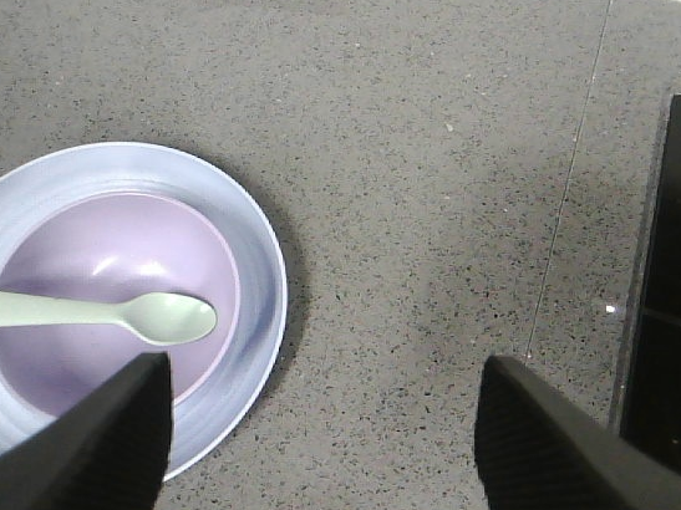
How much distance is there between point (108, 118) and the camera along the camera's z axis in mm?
442

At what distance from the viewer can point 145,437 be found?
9.9cm

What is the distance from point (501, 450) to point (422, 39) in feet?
1.426

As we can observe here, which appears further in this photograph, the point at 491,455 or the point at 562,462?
the point at 491,455

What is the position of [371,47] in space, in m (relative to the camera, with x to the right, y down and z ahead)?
(0.024, -0.163, 0.482)

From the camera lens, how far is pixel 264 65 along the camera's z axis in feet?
1.544

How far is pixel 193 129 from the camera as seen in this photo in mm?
439

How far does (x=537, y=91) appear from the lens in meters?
0.467

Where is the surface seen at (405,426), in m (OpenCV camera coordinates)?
(0.037, 0.097, 0.352)

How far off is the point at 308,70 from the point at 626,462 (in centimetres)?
42.7

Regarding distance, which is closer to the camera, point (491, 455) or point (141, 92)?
point (491, 455)

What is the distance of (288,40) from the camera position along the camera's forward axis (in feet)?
1.585

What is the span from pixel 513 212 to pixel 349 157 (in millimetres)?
119

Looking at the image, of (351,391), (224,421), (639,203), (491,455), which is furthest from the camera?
(639,203)

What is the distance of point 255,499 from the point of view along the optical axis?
33.1 centimetres

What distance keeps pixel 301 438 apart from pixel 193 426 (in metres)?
0.060

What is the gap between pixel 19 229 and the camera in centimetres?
38.7

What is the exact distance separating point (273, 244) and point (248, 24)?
0.726 ft

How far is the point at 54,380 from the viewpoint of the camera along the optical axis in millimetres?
334

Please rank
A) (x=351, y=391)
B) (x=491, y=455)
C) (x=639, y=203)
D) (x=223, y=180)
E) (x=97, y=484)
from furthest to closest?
(x=639, y=203)
(x=223, y=180)
(x=351, y=391)
(x=491, y=455)
(x=97, y=484)

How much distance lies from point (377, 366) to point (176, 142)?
0.214m

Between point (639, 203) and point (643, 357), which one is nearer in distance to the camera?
point (643, 357)

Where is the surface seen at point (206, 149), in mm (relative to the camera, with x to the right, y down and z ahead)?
(-95, -75, 432)
